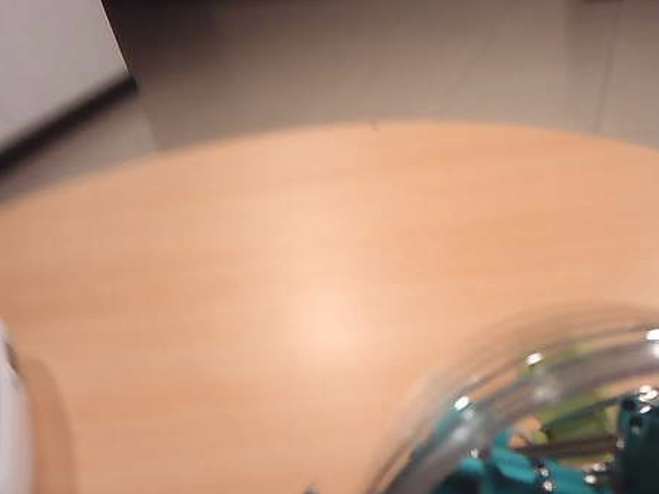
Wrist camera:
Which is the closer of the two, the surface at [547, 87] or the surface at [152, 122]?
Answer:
the surface at [547, 87]
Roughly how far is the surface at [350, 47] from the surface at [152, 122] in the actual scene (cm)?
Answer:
~114 cm
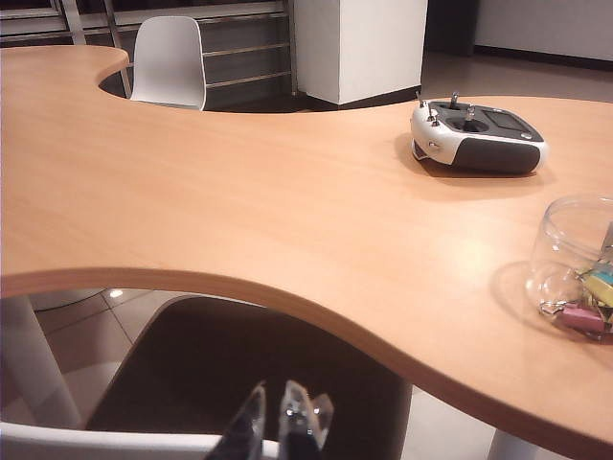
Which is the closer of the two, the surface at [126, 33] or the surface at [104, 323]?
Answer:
the surface at [104, 323]
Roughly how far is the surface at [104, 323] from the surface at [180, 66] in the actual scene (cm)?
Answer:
~122 cm
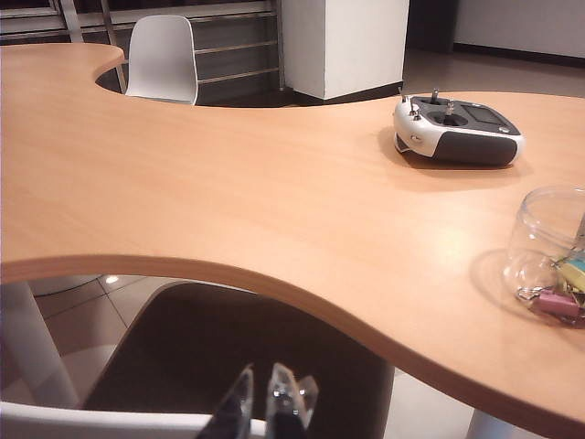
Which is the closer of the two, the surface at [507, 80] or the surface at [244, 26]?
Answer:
the surface at [244, 26]
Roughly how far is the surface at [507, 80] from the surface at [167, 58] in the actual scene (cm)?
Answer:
~317 cm
